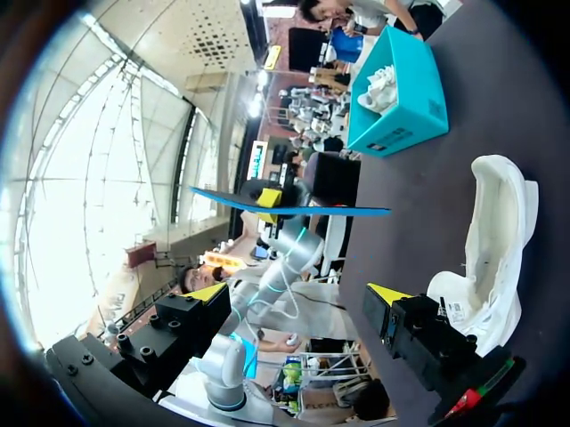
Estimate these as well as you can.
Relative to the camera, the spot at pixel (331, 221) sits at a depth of 1.33 m.
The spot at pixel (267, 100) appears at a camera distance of 6.08 m.
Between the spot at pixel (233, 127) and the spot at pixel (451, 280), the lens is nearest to the spot at pixel (451, 280).
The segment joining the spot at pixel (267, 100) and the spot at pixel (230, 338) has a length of 7.53 m.
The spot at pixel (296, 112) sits 4.67 m from the camera.
